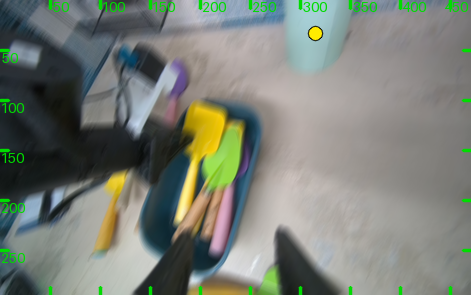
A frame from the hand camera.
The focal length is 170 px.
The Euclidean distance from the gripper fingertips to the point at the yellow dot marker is 32 cm.
